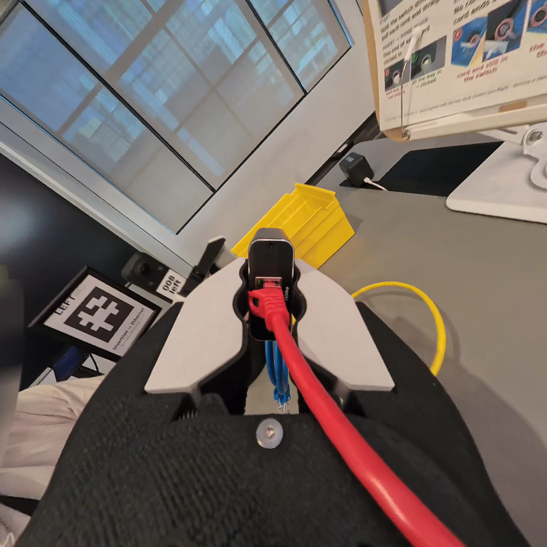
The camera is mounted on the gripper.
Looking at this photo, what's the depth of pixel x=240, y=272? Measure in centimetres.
Pixel x=240, y=272 is at a depth of 11.3 centimetres.
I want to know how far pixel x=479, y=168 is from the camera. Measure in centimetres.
The camera sees pixel x=479, y=168 at a depth of 34.9 centimetres.
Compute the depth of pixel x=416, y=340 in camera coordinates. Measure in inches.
The z-distance from the camera to pixel x=416, y=340 is 10.5 inches.
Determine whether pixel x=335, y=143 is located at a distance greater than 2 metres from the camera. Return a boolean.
true
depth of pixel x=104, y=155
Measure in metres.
Looking through the camera, pixel x=104, y=155 is about 2.367 metres away.
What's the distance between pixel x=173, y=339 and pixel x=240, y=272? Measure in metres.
Taking depth into account, pixel x=173, y=339 and pixel x=240, y=272 are 0.045 metres apart.
